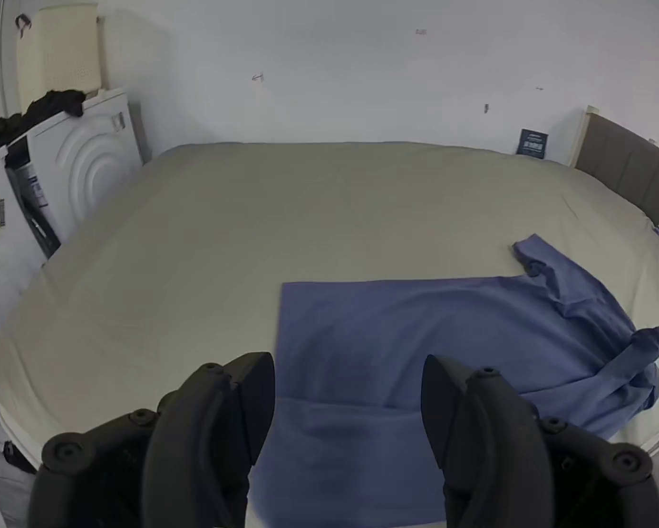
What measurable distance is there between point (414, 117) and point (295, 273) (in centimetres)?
90.8

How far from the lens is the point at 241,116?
100.4 cm

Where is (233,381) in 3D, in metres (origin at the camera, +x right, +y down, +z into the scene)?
(-0.035, 0.042, 0.088)

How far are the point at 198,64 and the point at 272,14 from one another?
375 millimetres

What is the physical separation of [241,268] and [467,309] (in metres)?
0.370

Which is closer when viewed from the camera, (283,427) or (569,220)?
(283,427)

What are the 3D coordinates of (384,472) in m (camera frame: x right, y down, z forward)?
(0.051, 0.214, 0.221)

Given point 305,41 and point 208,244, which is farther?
point 305,41

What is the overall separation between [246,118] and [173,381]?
1057 millimetres

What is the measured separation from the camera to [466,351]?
31.8 centimetres

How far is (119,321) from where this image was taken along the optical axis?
14.20 inches

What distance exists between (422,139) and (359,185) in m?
0.583

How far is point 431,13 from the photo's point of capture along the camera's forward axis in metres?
0.666

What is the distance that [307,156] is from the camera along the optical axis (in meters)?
0.839

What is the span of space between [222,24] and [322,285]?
1.111 meters

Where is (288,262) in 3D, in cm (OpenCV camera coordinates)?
(-7.0, -0.3, 45.9)

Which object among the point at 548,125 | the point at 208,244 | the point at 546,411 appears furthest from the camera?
the point at 548,125

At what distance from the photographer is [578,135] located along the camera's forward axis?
33.57 inches

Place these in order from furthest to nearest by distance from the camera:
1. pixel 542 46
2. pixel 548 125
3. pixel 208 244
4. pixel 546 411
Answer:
pixel 548 125
pixel 542 46
pixel 208 244
pixel 546 411

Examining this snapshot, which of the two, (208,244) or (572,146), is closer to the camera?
(208,244)

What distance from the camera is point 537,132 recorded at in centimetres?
92.2

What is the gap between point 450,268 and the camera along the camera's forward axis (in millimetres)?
437

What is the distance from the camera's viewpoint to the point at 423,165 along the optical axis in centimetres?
77.7
